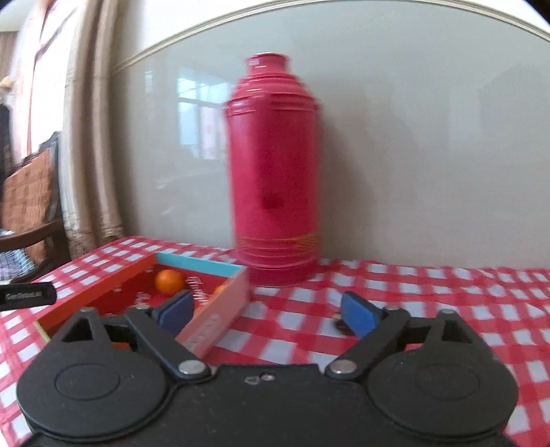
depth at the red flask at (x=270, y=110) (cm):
28.2
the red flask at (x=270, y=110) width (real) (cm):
12.9
